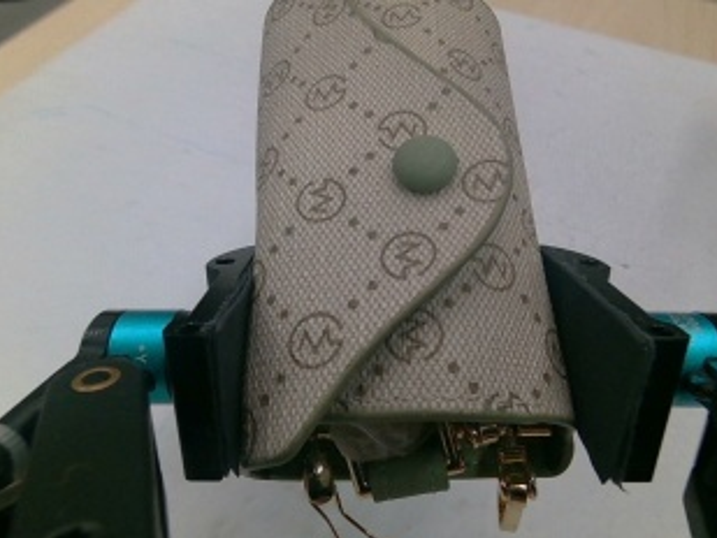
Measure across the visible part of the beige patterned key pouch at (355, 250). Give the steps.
True size ≈ 4.6 cm
Edge pixels: (256, 250), (537, 250)
Size in pixels = 537 - 256 = 281 px
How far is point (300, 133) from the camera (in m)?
0.082
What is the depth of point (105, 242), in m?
0.222
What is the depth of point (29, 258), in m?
0.217
